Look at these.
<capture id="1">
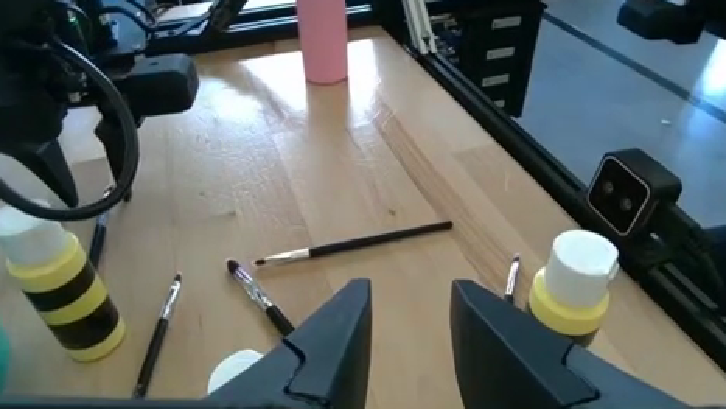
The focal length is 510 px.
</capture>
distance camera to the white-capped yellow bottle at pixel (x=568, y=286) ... 210 mm
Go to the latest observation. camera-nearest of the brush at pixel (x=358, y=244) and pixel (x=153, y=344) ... pixel (x=153, y=344)
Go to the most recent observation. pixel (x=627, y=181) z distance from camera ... 327 mm
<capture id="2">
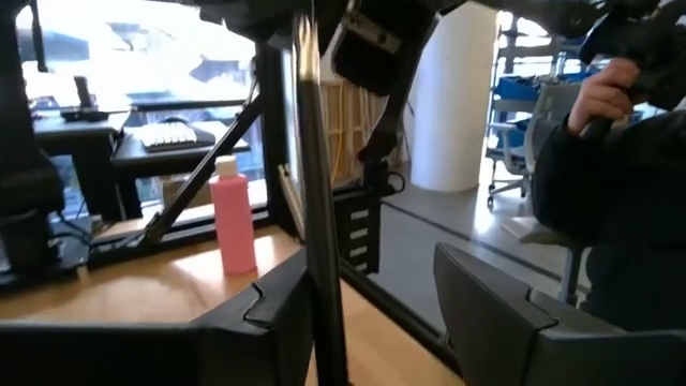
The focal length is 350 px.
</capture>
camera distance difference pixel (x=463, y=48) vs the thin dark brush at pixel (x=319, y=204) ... 2952 mm
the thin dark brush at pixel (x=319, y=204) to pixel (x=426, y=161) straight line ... 3545 mm
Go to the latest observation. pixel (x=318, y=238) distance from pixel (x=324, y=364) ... 29 mm
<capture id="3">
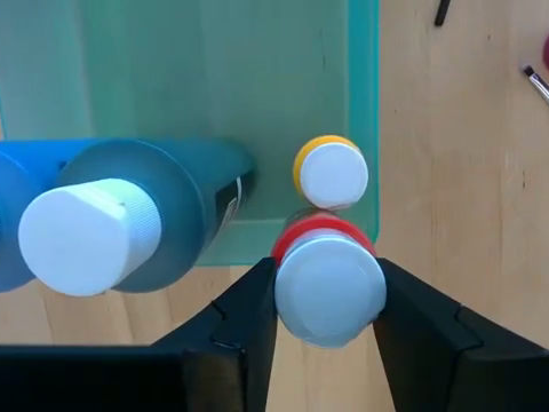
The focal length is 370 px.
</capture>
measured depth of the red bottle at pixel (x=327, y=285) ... 86 mm
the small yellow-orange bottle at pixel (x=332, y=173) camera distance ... 144 mm
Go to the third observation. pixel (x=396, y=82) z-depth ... 230 mm
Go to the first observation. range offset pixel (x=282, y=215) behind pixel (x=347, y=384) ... 312 mm
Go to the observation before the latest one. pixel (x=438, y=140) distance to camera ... 3383 mm
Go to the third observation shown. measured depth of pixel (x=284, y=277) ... 87 mm
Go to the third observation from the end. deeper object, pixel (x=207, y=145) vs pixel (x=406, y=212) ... pixel (x=207, y=145)
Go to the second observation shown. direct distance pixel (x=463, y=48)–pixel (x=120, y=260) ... 3190 mm
